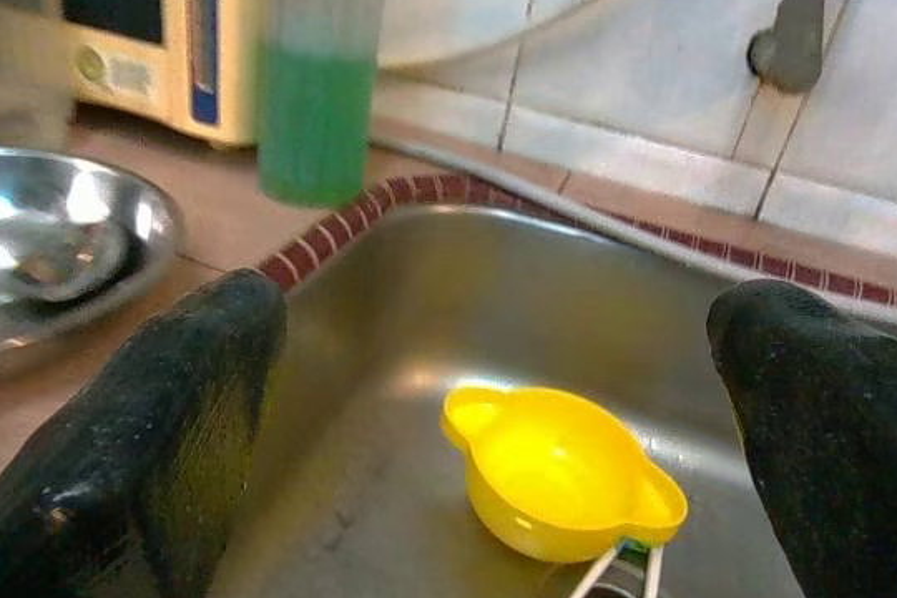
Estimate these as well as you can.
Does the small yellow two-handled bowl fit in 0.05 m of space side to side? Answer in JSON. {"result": false}
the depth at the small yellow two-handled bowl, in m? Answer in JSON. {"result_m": 0.377}
